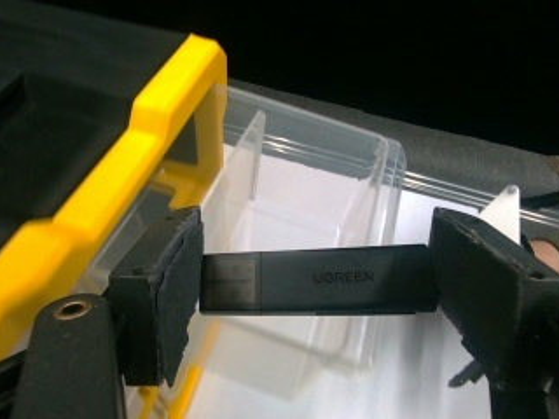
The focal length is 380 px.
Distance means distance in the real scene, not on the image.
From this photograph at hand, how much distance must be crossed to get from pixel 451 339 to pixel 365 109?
1.210 m

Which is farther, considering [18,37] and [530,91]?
[530,91]

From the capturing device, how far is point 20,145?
0.486ft

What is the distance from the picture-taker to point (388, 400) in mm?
393

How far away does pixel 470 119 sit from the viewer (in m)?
1.469

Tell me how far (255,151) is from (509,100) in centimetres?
148.5

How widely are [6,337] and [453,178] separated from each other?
1.541 m

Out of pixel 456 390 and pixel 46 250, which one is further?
pixel 456 390

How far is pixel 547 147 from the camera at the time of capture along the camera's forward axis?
1.519 meters

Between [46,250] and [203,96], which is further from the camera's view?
[203,96]

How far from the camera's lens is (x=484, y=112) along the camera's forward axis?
4.710 ft

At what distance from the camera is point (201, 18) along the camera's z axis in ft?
4.242

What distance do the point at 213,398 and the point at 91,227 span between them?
31.1cm

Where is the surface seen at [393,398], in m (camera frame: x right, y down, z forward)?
(0.120, 0.199, 0.394)

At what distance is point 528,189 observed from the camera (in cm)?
146.3

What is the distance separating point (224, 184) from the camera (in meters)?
0.185

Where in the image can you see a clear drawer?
(306,187)

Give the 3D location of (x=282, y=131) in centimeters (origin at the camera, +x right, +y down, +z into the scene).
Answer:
(0.2, -4.5, 21.8)

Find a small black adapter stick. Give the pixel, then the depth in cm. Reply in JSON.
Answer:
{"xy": [318, 280], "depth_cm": 9.1}
